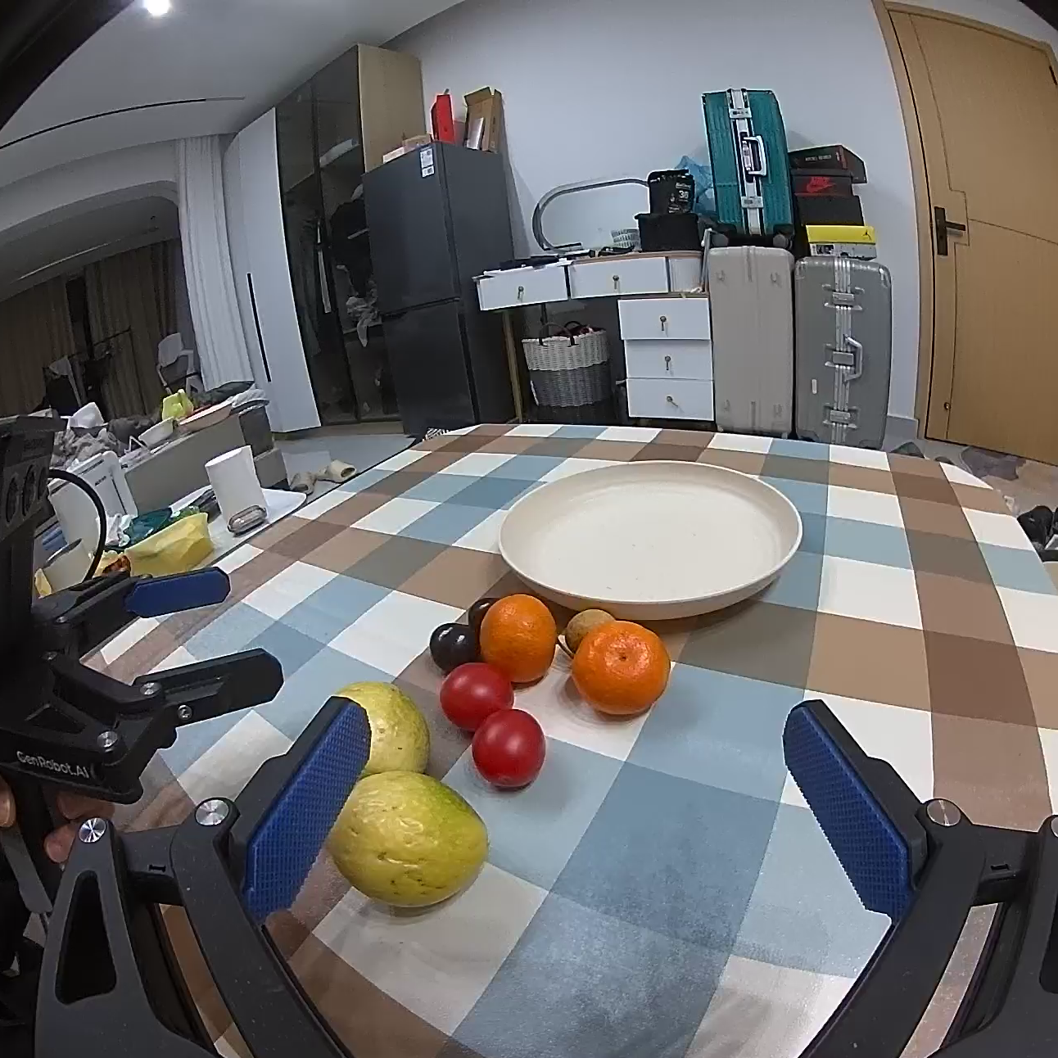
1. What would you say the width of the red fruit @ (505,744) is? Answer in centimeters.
~2.8 cm
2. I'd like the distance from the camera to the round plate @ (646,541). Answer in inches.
~13.4 in
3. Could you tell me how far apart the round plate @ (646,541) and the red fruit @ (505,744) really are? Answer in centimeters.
~19.7 cm
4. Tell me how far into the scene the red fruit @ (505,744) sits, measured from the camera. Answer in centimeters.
~17.8 cm
